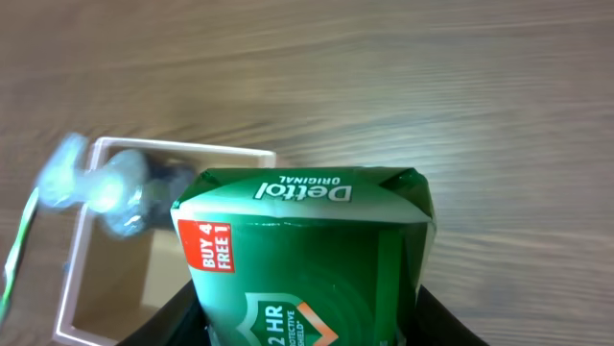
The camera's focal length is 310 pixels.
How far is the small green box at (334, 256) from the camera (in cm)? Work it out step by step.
True size ≈ 5.0 cm
Edge pixels: (186, 256), (426, 256)
Size in pixels = 426 - 186 = 240 px
Distance from the camera = focal length * true size / size in pixels = 310 * 5.0 / 240 = 6.5 cm
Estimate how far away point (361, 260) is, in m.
0.060
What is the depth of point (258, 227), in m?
0.061
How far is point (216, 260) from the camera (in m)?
0.065
